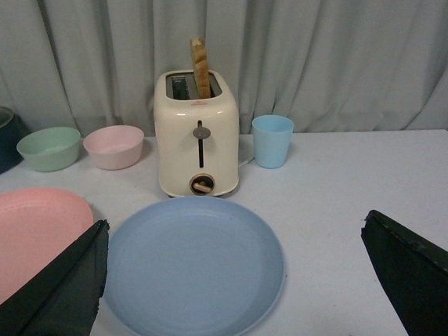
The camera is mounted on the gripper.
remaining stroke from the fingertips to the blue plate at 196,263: 8.0in
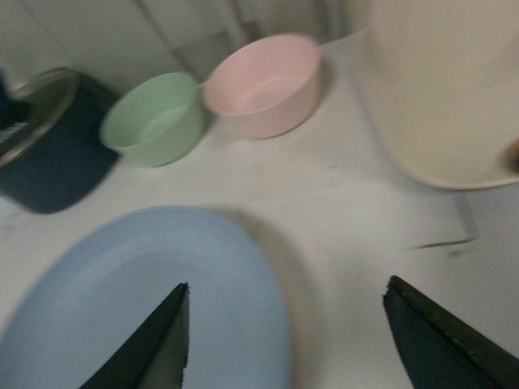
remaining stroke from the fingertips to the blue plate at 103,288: 5.6in
